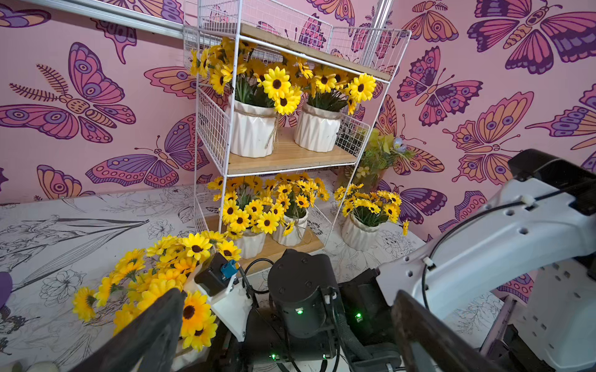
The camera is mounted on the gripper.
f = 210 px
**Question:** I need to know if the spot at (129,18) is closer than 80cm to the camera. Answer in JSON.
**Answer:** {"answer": true}

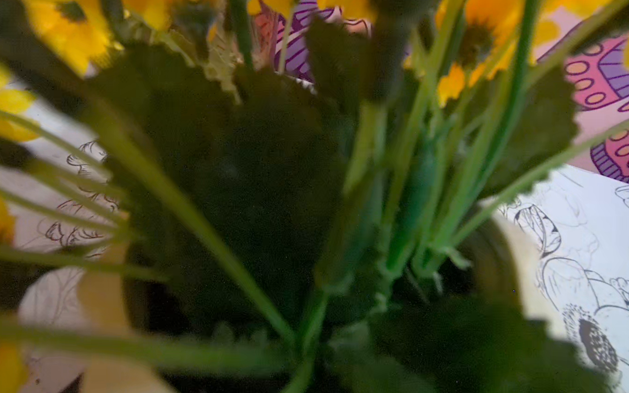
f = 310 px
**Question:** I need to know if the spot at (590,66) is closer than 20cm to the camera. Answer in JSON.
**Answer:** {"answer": false}

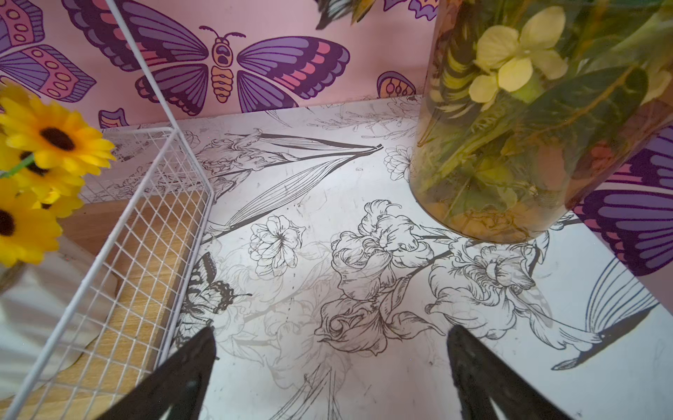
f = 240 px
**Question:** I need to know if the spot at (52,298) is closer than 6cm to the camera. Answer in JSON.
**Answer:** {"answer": false}

